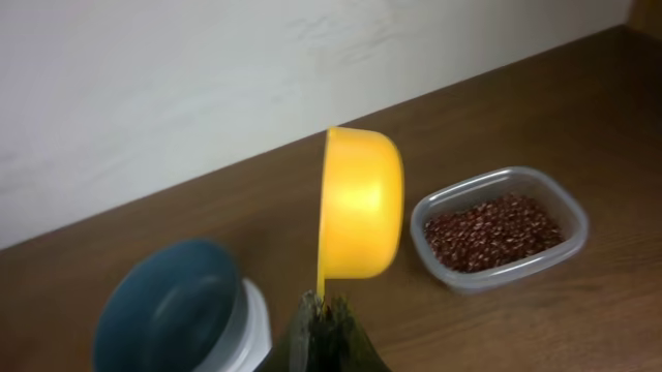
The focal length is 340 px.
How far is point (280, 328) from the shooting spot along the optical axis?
0.41 meters

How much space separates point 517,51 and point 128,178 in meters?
0.77

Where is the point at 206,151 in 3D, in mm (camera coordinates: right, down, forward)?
(-228, -64, 629)

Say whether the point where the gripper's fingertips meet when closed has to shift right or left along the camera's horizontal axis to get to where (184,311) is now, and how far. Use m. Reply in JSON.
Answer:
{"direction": "left", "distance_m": 0.178}

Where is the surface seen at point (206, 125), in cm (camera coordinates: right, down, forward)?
(-21.5, -10.6, 59.3)

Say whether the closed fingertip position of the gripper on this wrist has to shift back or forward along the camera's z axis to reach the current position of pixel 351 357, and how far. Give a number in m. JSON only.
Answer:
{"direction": "back", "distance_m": 0.036}

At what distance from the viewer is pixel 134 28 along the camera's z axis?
0.47 meters

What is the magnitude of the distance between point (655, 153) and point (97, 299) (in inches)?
32.34

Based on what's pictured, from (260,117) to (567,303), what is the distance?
515 mm

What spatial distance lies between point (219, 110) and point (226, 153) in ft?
0.31

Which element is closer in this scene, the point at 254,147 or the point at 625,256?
the point at 625,256

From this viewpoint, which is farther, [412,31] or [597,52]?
[597,52]

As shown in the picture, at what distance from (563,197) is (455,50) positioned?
0.36m

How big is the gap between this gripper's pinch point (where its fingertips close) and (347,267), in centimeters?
1.3

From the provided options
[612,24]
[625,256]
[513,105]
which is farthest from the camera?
[612,24]

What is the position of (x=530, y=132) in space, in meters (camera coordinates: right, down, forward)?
(0.310, -0.081, 0.511)

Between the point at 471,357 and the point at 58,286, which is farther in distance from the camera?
the point at 58,286

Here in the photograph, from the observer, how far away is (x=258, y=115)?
1.971ft

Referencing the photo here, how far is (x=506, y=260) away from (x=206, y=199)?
1.603 feet

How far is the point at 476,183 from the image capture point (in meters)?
0.39

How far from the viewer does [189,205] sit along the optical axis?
0.61m

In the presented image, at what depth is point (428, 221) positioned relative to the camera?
393 millimetres

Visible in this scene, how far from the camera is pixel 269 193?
0.58 metres

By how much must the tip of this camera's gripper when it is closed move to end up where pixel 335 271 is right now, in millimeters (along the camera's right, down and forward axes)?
(2, -9, 5)

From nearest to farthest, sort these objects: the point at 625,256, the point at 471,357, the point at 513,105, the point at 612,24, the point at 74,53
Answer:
the point at 471,357, the point at 625,256, the point at 74,53, the point at 513,105, the point at 612,24

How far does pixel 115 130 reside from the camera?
56.4 cm

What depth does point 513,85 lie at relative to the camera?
595 mm
